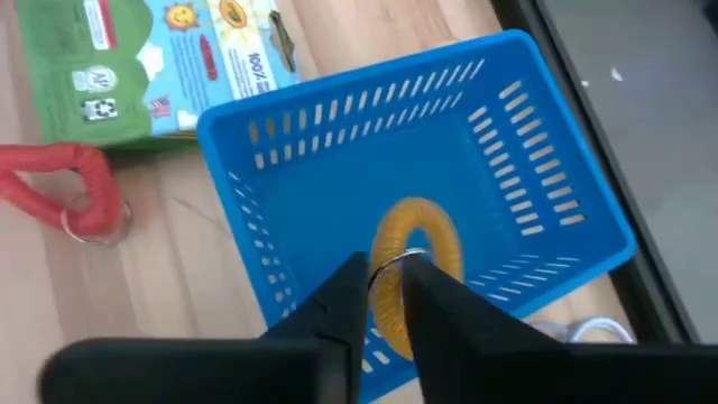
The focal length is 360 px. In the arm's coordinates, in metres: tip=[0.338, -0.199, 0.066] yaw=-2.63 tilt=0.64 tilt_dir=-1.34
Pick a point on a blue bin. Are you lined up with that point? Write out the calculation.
Blue bin: at (561, 192)
Where the gripper would land if lowered vertically: (382, 268)
Gap right in the image ≈ 0.098 m
Gap up in the image ≈ 0.040 m
Image right, in the arm's axes = (cos(yaw), sin(yaw)) = (cos(-2.63), sin(-2.63)) = (-0.872, -0.490)
Image up, in the arm's axes = (-sin(yaw), cos(yaw)) = (0.490, -0.872)
Move = gap right * image right + gap up * image up = 0.098 * (-0.872, -0.490) + 0.040 * (0.490, -0.872) = (-0.066, -0.083) m
Goal = tip + move = (0.338, -0.199) + (-0.066, -0.083) = (0.272, -0.282) m
Distance to move = sqrt((-0.066)^2 + (-0.083)^2) = 0.106 m
Lined up (within 0.02 m)? 0.106 >= 0.02, so no
